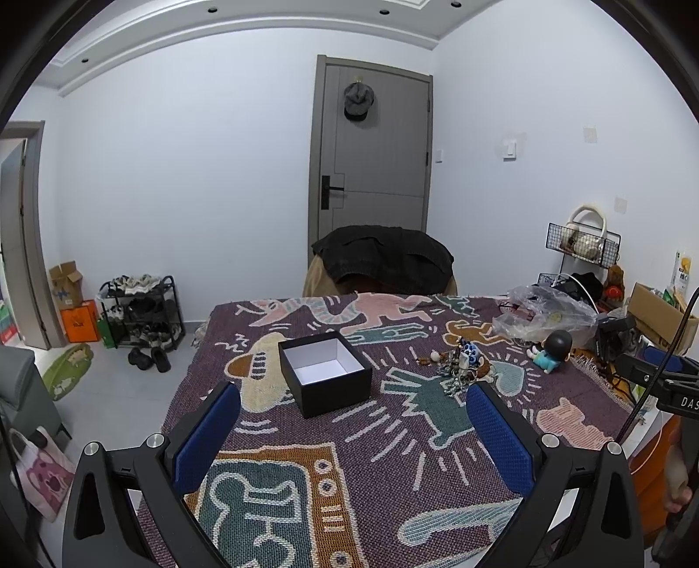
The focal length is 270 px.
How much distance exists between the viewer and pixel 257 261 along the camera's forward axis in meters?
1.787

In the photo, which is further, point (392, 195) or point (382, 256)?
point (392, 195)

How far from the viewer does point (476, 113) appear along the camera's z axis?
115.8 centimetres

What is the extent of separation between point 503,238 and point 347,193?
1058mm

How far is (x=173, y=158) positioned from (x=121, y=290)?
969 mm

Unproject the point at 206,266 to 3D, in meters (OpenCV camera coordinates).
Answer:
(-1.028, -0.263, 1.696)

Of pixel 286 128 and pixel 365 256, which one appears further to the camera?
pixel 286 128

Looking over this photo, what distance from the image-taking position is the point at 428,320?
635 mm

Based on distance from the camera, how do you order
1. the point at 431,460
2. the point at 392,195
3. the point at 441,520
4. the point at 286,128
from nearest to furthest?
the point at 441,520 → the point at 431,460 → the point at 286,128 → the point at 392,195

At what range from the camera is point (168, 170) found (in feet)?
4.436

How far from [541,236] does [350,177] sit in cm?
126.7

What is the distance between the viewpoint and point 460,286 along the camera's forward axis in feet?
5.206

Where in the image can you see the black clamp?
(679,396)

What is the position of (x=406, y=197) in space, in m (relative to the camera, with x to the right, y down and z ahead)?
(0.406, -0.782, 1.846)

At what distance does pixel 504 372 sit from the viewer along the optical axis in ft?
1.426

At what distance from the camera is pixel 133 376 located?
4.249 feet

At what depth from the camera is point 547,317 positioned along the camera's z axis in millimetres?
510

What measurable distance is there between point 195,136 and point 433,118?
171.1cm
